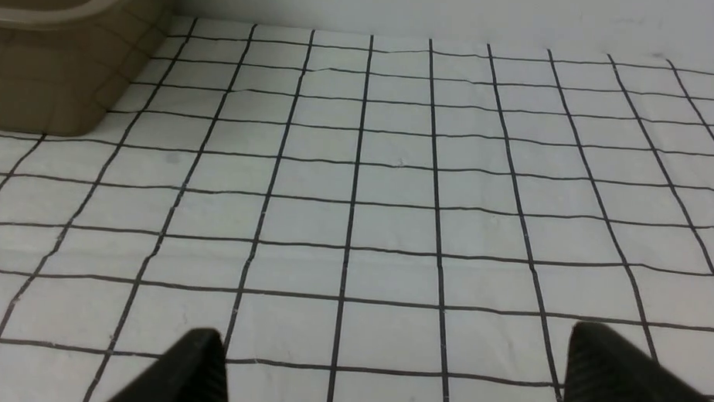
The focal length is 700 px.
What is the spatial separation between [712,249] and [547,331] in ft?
0.386

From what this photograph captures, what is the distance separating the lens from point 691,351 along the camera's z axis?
311mm

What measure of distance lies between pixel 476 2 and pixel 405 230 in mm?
255

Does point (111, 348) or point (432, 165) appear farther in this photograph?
point (432, 165)

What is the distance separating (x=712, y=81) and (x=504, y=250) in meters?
0.278

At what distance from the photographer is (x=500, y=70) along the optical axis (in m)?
0.530

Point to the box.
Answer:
(19, 12)

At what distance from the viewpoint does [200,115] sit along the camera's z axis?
1.524 ft

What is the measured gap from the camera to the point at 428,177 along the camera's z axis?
0.415 meters

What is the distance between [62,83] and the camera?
0.412 m

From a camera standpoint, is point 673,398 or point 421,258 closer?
point 673,398

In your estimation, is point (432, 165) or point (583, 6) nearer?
point (432, 165)

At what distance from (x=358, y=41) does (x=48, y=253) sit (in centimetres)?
30.3

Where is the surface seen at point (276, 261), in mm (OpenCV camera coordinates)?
(-40, 30, 353)

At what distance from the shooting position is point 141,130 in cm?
44.8

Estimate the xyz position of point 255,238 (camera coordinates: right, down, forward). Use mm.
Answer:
(-53, 20, 367)

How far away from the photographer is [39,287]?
1.094ft

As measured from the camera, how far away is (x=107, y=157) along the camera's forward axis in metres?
0.422
